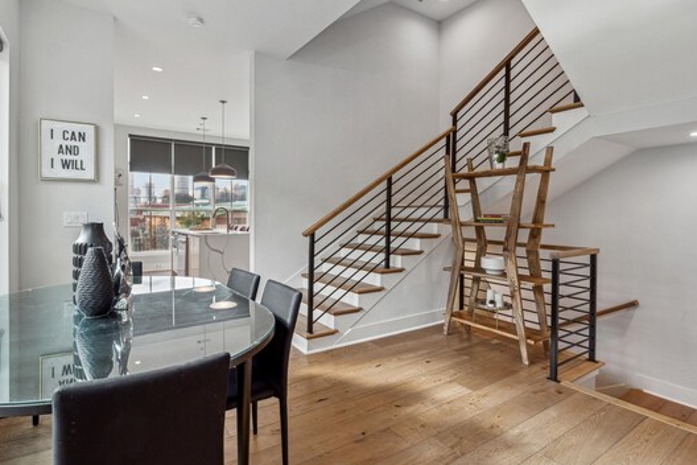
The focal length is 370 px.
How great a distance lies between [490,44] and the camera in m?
4.73

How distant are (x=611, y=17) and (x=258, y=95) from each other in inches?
115

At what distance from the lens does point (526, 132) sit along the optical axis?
365 cm

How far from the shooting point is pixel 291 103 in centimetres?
398

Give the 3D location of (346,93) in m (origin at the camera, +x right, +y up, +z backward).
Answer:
(-0.04, 1.67, -4.39)

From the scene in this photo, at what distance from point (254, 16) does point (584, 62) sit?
2.54m

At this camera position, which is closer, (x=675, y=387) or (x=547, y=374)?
(x=547, y=374)

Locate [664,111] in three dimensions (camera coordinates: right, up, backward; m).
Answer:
(2.25, 0.87, -2.80)

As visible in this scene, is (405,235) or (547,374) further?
(405,235)

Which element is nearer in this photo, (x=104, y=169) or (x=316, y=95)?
(x=104, y=169)

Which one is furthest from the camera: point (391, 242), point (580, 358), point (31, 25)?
point (391, 242)

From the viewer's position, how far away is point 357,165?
4553 mm

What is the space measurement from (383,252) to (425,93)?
264 centimetres

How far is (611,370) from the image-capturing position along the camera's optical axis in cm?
417

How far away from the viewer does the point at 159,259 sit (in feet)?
24.8

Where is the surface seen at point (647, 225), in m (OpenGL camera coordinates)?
(2.93, 0.08, -3.88)

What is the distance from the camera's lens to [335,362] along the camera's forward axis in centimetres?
300

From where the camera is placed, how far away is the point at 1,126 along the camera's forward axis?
7.34ft

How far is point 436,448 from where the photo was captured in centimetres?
197

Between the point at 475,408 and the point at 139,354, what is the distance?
2.05m

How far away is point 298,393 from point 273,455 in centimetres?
64

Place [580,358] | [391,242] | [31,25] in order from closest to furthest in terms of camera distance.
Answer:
[31,25]
[580,358]
[391,242]

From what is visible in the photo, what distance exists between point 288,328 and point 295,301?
122 mm
